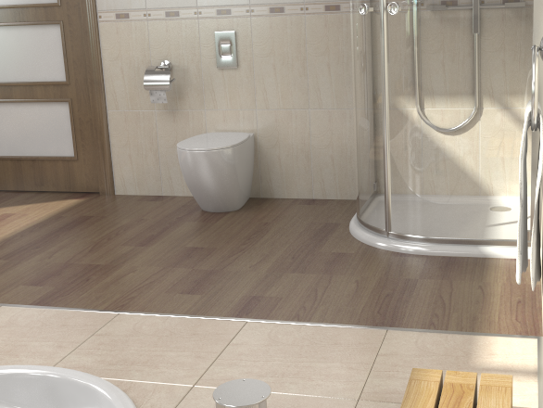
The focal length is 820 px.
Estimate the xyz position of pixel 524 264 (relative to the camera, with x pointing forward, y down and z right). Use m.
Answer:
(2.94, 0.22, 0.92)

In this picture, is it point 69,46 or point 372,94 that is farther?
point 69,46

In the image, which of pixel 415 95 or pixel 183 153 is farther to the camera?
pixel 183 153

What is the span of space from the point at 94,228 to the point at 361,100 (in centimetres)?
155

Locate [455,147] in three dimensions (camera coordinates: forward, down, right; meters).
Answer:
(3.38, -0.23, 0.77)

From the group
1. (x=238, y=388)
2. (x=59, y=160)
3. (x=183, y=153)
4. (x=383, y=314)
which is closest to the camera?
(x=238, y=388)

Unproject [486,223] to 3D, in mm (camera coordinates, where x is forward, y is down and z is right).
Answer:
(3425, 80, 904)

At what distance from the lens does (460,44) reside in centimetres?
327

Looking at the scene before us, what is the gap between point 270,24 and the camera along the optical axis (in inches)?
172

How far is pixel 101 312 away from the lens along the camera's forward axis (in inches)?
122

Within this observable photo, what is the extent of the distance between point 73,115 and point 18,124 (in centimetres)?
39

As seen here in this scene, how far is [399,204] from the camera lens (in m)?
3.56

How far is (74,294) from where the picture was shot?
331 cm

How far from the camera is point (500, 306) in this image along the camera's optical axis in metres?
2.91

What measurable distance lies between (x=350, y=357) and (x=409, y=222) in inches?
43.1

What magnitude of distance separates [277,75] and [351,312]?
186 cm

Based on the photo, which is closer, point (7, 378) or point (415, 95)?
point (7, 378)

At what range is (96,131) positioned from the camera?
4.85 metres

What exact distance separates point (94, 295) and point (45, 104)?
6.64ft

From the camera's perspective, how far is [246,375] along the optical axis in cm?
252

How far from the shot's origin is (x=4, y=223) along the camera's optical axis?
175 inches

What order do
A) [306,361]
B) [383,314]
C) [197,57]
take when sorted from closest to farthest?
1. [306,361]
2. [383,314]
3. [197,57]

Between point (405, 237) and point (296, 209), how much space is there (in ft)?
3.05
